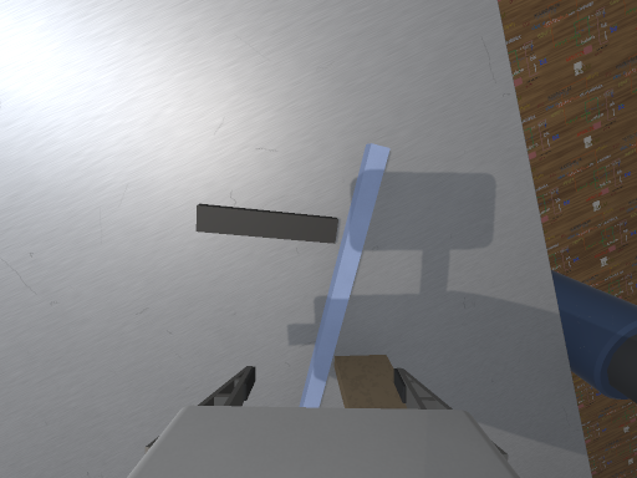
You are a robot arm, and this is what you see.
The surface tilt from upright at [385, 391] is 0 degrees.
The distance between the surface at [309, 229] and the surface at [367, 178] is 0.054 m.
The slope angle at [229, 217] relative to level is 0 degrees.
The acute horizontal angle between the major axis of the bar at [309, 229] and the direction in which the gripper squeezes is 7 degrees.
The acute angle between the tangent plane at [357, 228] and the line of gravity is 89 degrees.
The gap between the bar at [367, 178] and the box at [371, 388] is 0.006 m.
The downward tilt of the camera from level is 73 degrees.
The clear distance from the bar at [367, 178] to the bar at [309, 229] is 0.006 m.
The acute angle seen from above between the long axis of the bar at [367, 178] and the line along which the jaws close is 77 degrees.
